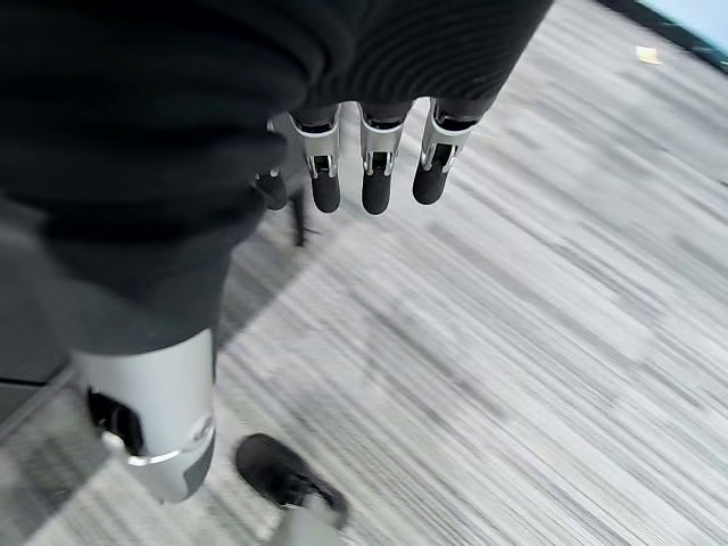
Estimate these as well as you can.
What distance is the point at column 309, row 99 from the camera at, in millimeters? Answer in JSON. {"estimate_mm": 76}
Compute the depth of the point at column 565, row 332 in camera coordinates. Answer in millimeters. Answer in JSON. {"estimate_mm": 621}
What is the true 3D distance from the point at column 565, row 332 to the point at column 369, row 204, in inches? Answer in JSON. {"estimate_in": 22.2}
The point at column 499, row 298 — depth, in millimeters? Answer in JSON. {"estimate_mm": 642}
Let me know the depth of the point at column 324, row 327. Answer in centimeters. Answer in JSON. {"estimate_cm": 60.8}
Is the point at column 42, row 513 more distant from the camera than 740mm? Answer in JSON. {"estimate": false}
